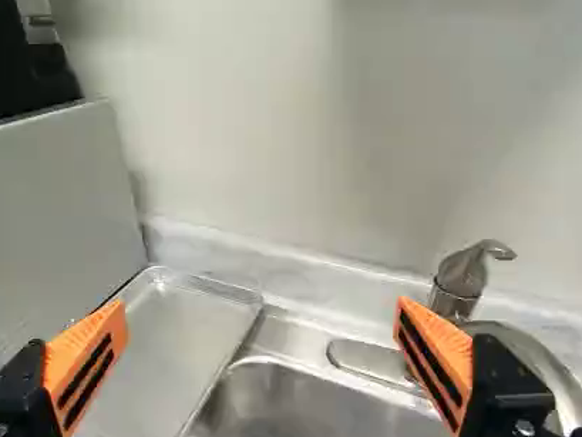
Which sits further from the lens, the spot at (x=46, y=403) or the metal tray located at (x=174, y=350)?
metal tray located at (x=174, y=350)
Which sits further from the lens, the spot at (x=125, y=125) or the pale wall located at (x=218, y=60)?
spot at (x=125, y=125)
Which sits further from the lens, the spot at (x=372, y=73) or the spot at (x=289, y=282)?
spot at (x=289, y=282)
